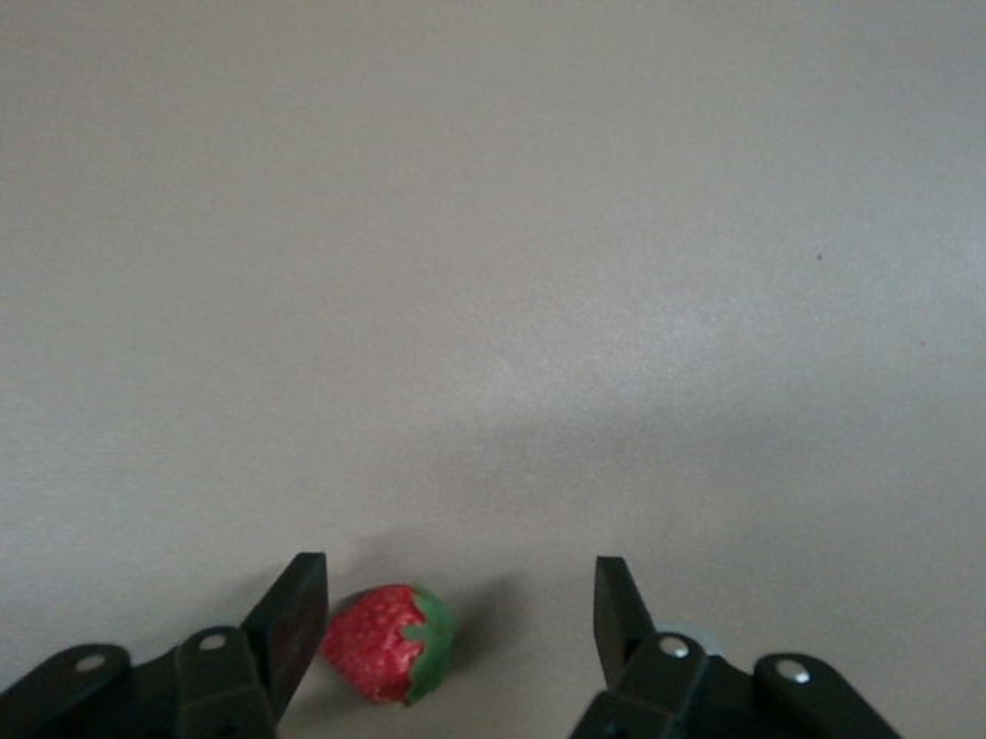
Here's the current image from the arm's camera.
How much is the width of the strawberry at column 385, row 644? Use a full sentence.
The width of the strawberry at column 385, row 644 is 0.033 m.
